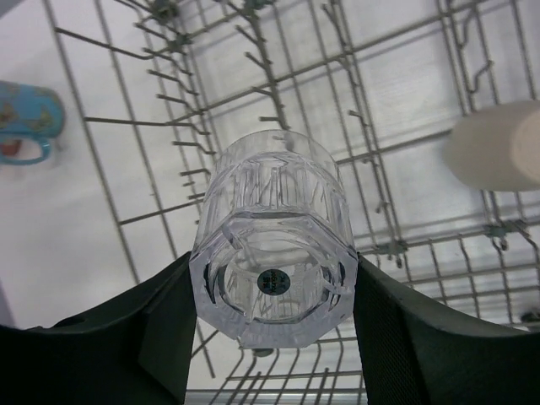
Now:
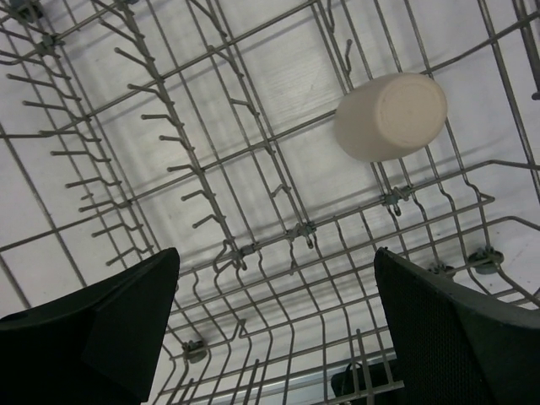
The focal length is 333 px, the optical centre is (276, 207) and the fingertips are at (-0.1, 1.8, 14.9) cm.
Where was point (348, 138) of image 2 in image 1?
[462, 162]
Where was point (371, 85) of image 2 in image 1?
[504, 112]
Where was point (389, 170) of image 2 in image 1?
[500, 199]
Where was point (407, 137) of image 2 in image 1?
out of view
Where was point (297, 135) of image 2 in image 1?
[402, 150]
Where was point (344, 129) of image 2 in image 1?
[459, 152]
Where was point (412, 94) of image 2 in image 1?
out of view
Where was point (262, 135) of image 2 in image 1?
[367, 147]
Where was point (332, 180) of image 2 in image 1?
[432, 202]
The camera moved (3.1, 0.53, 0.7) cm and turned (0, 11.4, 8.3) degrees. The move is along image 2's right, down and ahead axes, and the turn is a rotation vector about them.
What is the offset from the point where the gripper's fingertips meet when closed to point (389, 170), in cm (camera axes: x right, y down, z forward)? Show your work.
Match in image 1: (500, 199)
Lens distortion: small, but the point shifts too little to triangulate reliably
Estimated depth ≈ 37.4 cm
Right of the camera = (x - centre x) × depth / focal length = (389 - 276) × 37.4 / 333 = 12.7 cm
Down from the camera = (y - centre y) × depth / focal length = (170 - 207) × 37.4 / 333 = -4.2 cm
Offset = (right, down, depth) - fingertips = (12.7, -4.2, 37.4) - (-0.1, 1.8, 14.9) = (12.8, -6.0, 22.5) cm
Between the fingers? no
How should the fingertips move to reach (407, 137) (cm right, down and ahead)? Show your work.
Match in image 1: out of view, so can't triangulate
Estimated depth ≈ 23.6 cm
Right of the camera = (x - centre x) × depth / focal length = (407 - 276) × 23.6 / 333 = 9.3 cm
Down from the camera = (y - centre y) × depth / focal length = (137 - 207) × 23.6 / 333 = -5.0 cm
Offset = (right, down, depth) - fingertips = (9.3, -5.0, 23.6) - (-0.1, 1.8, 14.9) = (9.4, -6.8, 8.7) cm
Between the fingers? no
